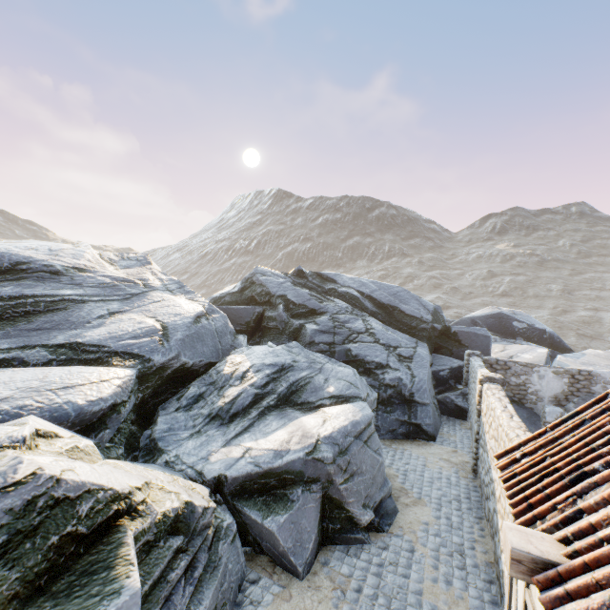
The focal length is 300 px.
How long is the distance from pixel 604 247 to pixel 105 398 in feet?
363

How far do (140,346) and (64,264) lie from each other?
19.5 ft

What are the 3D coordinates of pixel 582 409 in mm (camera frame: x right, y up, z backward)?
(3861, -1450, -4238)

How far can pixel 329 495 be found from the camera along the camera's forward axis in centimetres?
662

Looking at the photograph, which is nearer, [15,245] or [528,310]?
[15,245]

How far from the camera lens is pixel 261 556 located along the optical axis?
20.3ft

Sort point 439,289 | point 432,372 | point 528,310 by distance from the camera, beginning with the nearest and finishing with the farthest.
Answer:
point 432,372, point 528,310, point 439,289

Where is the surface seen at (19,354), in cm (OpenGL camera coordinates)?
(-714, -123, -763)

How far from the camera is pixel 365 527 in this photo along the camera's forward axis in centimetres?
696

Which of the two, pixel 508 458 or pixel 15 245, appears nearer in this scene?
pixel 508 458

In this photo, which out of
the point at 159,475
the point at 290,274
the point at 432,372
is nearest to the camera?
the point at 159,475

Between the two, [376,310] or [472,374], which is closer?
[472,374]

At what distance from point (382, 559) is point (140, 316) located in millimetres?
9489

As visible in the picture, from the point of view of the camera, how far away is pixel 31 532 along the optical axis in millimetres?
2730

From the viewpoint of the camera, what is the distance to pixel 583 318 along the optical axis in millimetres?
44312

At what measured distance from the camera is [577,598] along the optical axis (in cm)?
226

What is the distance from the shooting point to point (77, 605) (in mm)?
2539

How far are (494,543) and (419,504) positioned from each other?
6.09ft

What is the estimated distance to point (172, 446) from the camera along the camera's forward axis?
7500 millimetres

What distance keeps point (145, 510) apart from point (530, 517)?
449 cm

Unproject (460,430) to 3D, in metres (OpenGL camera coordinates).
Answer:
(6.84, -5.50, -13.38)

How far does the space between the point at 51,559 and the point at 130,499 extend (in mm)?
944

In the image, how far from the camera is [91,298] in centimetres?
1050
